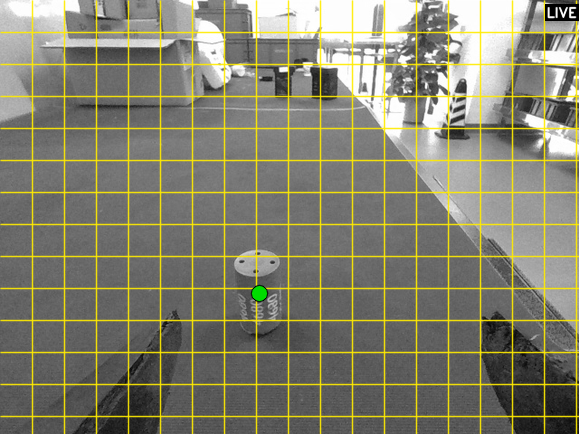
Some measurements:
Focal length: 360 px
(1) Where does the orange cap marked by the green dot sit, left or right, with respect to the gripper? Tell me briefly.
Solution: Looks like left.
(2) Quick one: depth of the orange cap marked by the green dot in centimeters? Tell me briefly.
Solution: Somewhere near 34.7 cm.
